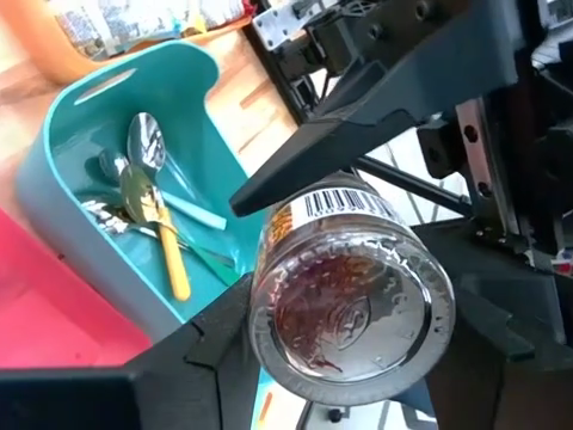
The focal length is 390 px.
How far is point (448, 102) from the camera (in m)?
0.096
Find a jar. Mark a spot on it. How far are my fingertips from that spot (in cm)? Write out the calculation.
Where the fingertips would meet: at (335, 286), depth ~ 11.0 cm
Jar: at (352, 314), depth ~ 7.3 cm
Forward = object depth - fingertip depth = 7.3 - 11.0 = -3.7 cm
Right of the fingertips ~ 0.0 cm
Down from the fingertips ~ -0.1 cm
Total distance = sqrt(forward**2 + right**2 + down**2) = sqrt((-3.7)**2 + 0.0**2 + (-0.1)**2) = 3.7 cm
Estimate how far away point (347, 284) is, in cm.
7.1
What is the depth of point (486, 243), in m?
0.139
